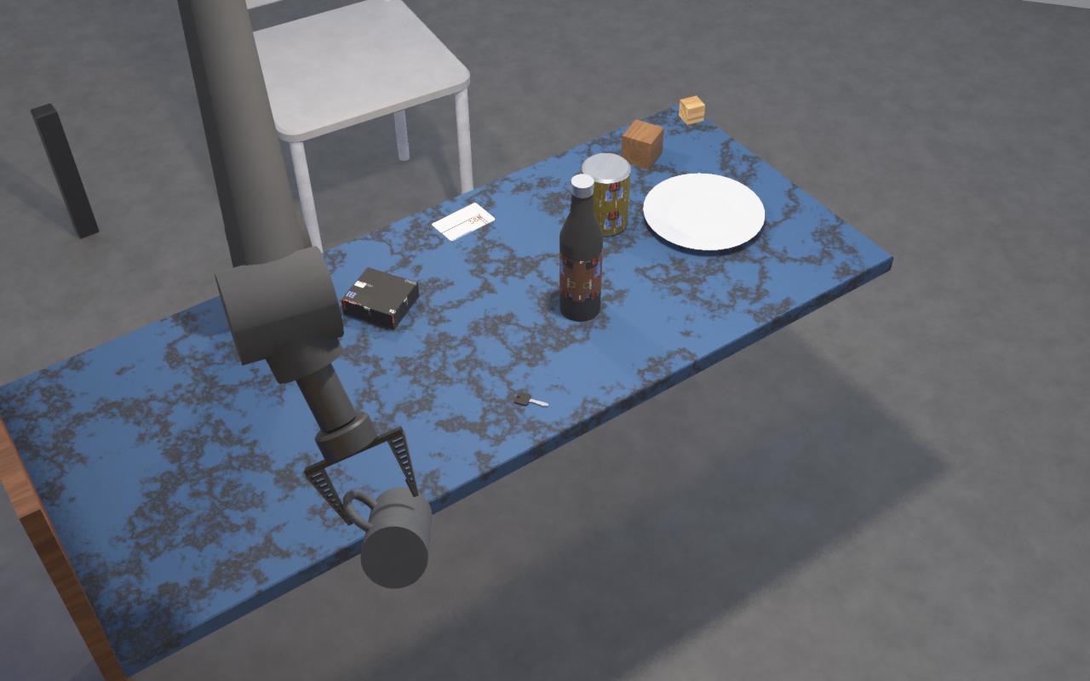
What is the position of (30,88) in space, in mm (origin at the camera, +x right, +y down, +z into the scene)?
(-1451, -712, 3354)

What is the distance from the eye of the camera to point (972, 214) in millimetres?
2936

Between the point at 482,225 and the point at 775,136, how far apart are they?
152.8cm

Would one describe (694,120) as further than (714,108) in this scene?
No

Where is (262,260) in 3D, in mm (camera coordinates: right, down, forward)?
(-279, -79, 1174)

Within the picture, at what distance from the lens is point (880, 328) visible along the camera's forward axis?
8.722ft

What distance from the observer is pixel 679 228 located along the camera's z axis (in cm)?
185.4

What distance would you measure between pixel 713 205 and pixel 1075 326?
3.963 feet

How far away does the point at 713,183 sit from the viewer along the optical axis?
6.300ft

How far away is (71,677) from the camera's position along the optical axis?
2.065 meters

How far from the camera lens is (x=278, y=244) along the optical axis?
1185mm

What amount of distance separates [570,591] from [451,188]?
1.225 m

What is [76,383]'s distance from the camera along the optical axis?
1635 millimetres

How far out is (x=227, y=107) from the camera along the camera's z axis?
1248mm

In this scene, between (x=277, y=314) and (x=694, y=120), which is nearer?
(x=277, y=314)

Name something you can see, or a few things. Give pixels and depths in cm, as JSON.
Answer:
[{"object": "can", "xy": [610, 191], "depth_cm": 178.1}, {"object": "plate", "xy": [703, 211], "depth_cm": 188.3}]

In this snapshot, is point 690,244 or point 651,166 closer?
point 690,244

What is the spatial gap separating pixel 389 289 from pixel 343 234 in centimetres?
121.9
